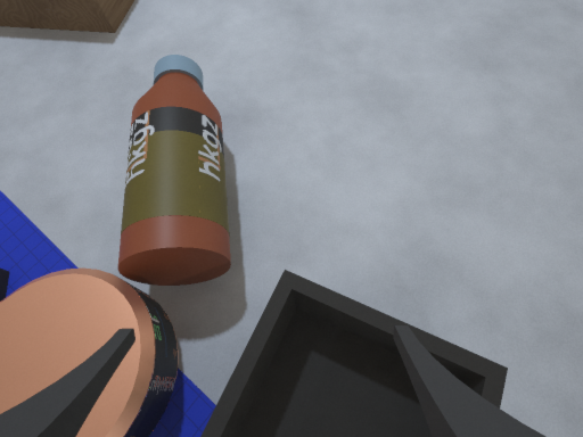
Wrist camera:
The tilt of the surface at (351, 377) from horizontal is 0°.
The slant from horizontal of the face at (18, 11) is 90°.
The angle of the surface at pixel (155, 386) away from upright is 0°.
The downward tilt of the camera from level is 63°.
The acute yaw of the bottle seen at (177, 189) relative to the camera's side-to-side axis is 82°.
